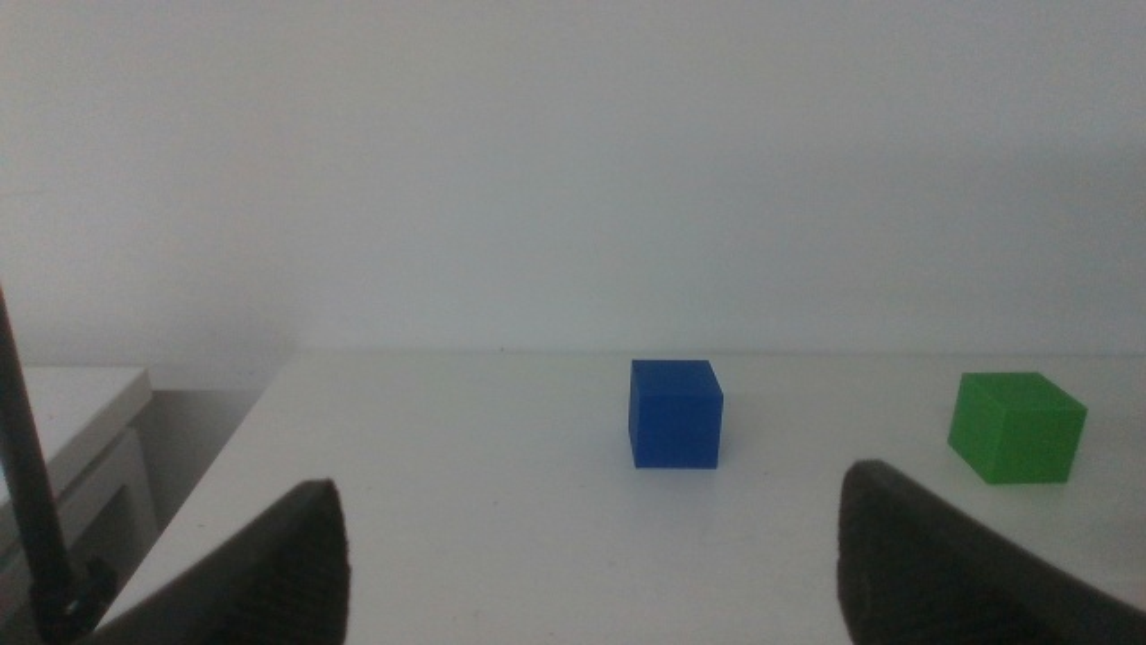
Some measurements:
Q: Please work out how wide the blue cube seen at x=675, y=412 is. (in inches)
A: 2 inches, roughly.
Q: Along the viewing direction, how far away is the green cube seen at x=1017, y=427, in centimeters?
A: Close to 47 centimeters.
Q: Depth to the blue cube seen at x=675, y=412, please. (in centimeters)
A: The blue cube seen at x=675, y=412 sits about 48 centimeters away.
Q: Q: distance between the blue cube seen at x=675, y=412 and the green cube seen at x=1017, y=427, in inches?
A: 8 inches or so.
